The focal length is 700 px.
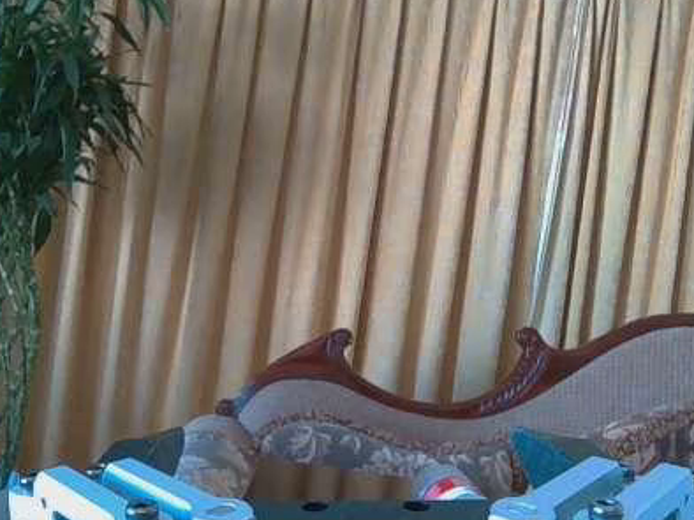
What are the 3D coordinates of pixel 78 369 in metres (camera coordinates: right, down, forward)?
(-1.025, 0.417, 2.585)

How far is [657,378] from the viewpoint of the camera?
2.026 metres

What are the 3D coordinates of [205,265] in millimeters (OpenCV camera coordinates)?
(-543, 21, 2630)

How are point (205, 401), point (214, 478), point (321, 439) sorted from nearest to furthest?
point (214, 478)
point (321, 439)
point (205, 401)

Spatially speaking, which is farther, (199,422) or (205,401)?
(205,401)

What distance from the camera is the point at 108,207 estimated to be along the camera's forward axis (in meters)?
2.614

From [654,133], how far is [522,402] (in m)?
1.261

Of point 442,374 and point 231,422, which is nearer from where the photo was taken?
point 231,422

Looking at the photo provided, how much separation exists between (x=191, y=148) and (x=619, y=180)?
1623 millimetres

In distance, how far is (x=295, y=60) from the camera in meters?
2.641

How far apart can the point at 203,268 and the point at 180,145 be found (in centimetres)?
47.7

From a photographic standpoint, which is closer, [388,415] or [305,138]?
[388,415]

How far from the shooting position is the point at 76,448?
258.0 cm

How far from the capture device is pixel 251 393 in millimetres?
2036

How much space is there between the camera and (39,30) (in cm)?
183.8

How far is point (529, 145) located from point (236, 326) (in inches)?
50.98

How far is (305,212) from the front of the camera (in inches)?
103.66

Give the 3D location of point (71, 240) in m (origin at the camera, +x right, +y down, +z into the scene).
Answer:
(-1.050, -0.073, 2.594)

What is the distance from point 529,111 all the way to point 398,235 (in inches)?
26.38

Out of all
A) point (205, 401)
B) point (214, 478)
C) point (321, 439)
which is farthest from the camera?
point (205, 401)

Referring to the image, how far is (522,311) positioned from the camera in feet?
8.611

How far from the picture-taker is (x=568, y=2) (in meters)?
2.657

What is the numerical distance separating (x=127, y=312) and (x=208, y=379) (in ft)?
1.313
